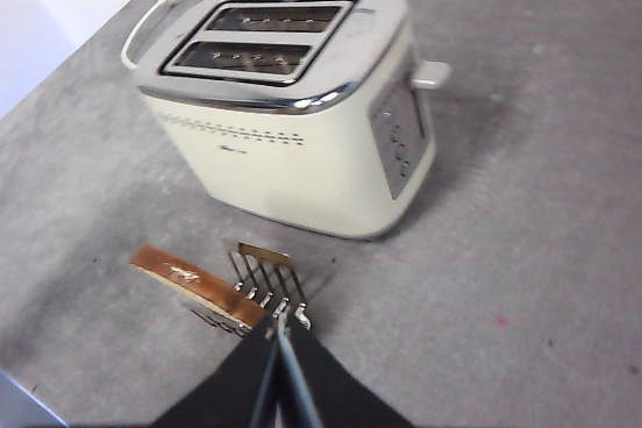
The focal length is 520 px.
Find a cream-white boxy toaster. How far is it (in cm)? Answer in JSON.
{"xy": [286, 93], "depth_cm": 38.5}
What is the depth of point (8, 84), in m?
1.470
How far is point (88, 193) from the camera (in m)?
0.712
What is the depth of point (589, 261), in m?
0.414
